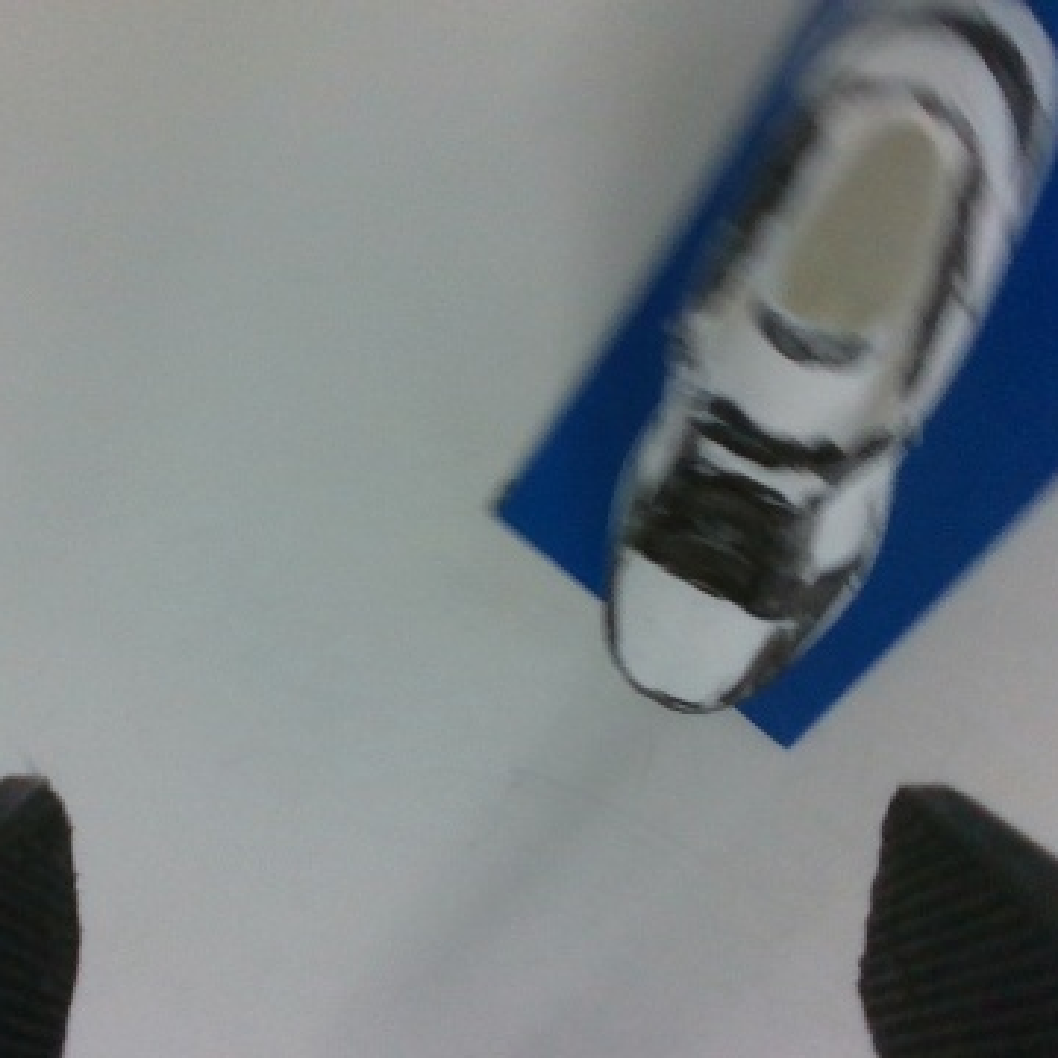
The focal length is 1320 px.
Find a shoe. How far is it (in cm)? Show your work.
Pixel: (709, 474)
Opposite edges: (698, 288), (939, 398)
Span in the image = √((939 − 698)² + (398 − 288)²) = 265 px
Real span ≈ 5.1 cm
Distance = focal length × real span / span in the image = 1320 × 5.1 / 265 = 25.4 cm
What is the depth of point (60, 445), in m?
0.438
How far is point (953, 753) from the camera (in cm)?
33.1
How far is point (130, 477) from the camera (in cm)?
42.8
